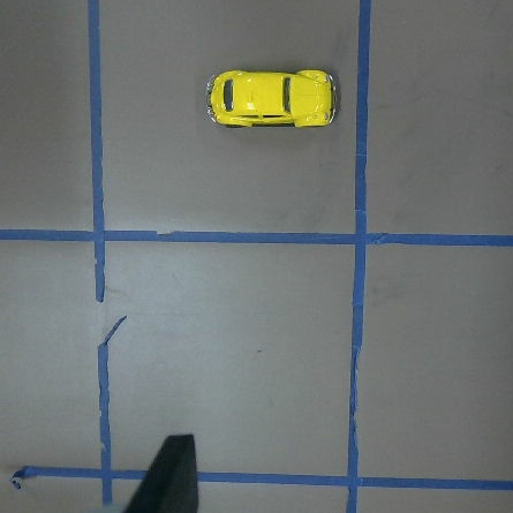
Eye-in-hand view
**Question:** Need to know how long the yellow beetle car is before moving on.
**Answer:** It comes to about 111 mm.

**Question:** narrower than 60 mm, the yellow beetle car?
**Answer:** yes

